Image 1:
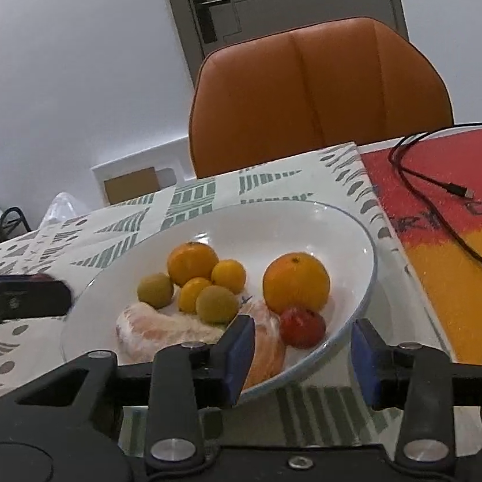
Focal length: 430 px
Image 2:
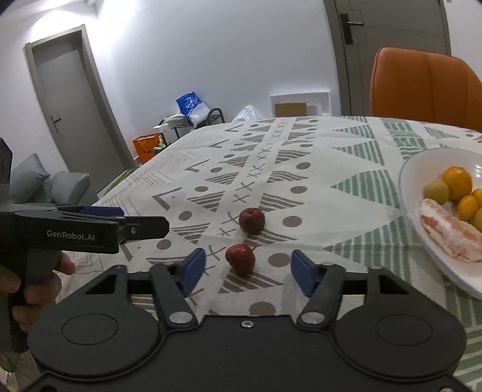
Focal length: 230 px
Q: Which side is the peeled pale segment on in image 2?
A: Right.
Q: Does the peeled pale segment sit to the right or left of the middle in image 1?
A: Left.
